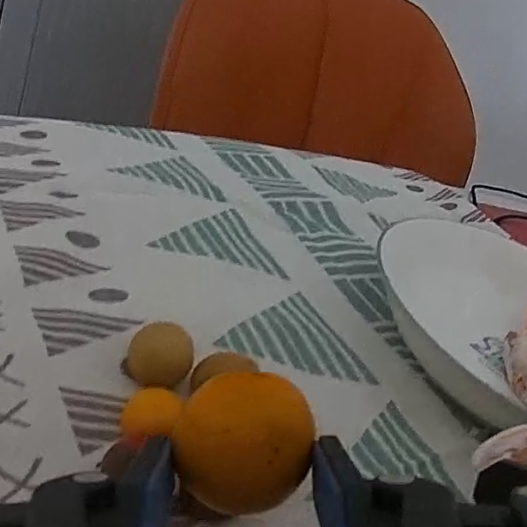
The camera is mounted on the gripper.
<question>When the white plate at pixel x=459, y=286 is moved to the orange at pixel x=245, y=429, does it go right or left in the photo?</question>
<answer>left</answer>
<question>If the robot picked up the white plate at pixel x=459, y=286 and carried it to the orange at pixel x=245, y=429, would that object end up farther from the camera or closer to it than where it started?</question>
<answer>closer</answer>
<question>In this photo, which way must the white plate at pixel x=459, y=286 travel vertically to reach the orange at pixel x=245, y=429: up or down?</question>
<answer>down</answer>
